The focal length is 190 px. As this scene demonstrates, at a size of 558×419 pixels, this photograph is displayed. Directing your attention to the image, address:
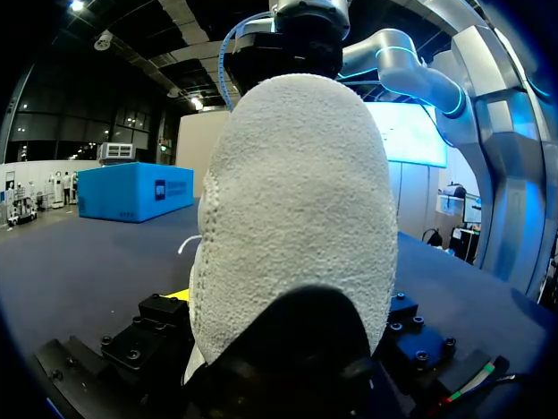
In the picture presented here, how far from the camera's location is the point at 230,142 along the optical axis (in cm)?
5.0

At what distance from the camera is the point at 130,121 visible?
3.917m

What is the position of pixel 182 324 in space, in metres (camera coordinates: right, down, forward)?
(-0.040, 0.047, 0.061)

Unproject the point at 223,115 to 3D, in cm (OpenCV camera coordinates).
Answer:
(-77.2, -129.9, 231.6)

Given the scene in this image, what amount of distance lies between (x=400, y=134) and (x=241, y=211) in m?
2.071

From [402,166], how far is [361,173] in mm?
2701

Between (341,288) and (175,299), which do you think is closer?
(341,288)

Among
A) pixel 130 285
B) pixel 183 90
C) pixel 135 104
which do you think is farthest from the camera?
pixel 183 90

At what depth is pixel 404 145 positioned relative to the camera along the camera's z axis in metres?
1.506

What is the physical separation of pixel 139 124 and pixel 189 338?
6739 millimetres

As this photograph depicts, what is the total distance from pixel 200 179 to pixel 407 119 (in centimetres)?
265.4

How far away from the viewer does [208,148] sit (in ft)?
7.845

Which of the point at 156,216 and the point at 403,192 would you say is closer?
the point at 156,216

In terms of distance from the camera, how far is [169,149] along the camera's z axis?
17.697 feet

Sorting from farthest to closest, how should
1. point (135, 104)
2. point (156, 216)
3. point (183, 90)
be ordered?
point (183, 90)
point (135, 104)
point (156, 216)

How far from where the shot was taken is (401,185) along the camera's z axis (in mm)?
2148

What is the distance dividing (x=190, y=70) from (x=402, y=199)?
19.026 feet

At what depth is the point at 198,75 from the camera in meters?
4.120

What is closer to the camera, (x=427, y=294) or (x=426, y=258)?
(x=427, y=294)

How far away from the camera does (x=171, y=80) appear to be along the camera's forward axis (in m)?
3.973

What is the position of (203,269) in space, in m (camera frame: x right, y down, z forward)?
(-0.021, 0.017, 0.047)

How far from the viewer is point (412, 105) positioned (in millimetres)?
1378

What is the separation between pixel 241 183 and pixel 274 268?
2.3cm
